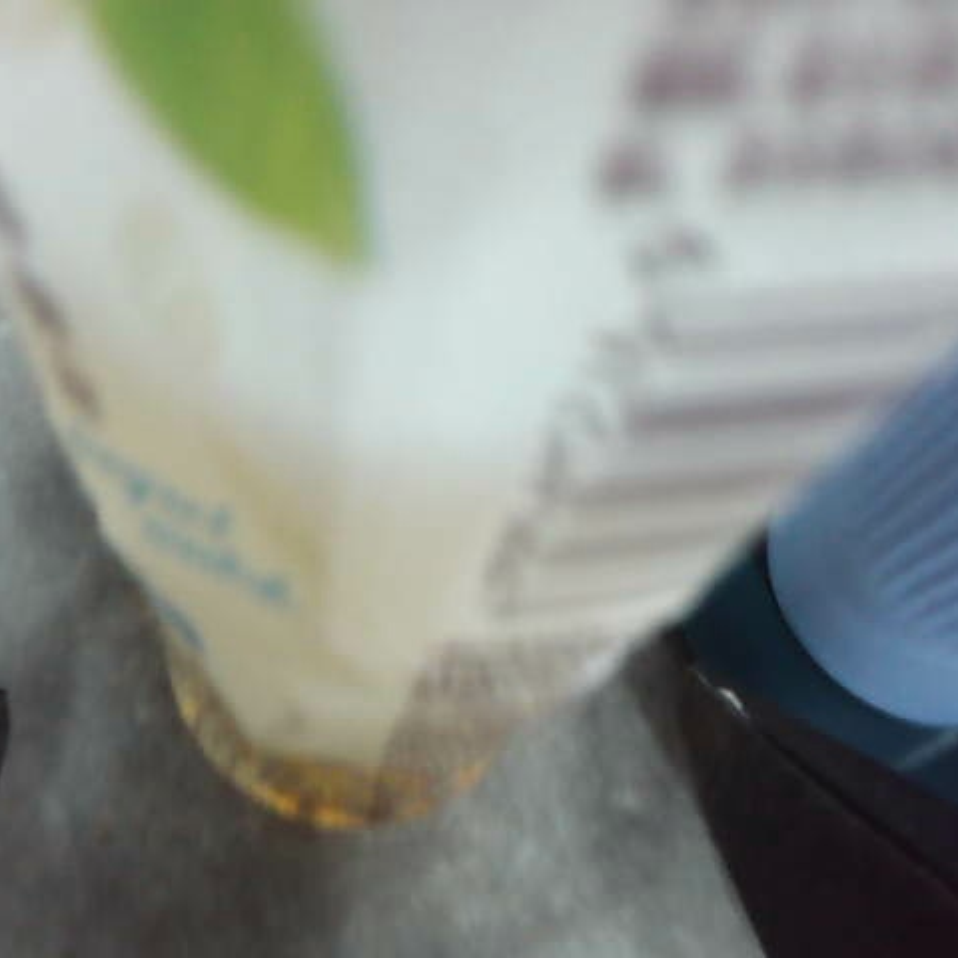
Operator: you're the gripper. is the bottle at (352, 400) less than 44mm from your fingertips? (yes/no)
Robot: No.
